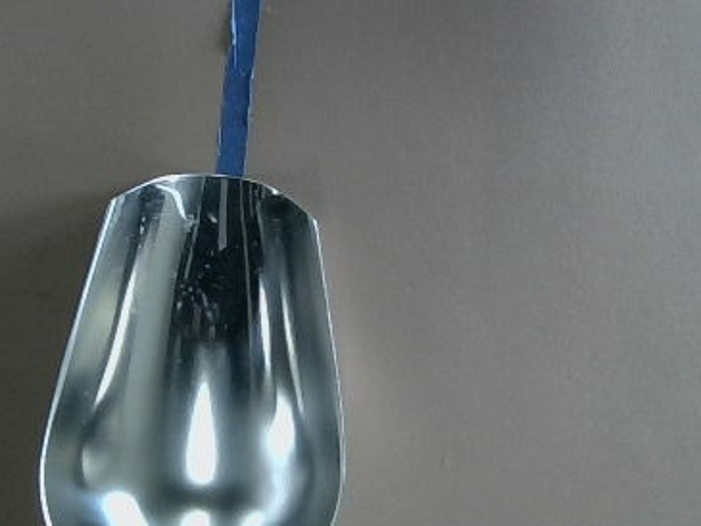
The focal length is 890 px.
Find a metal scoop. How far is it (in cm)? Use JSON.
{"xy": [191, 467], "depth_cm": 29.7}
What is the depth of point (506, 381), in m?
0.326
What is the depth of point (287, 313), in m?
0.305
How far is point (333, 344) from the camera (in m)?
0.308
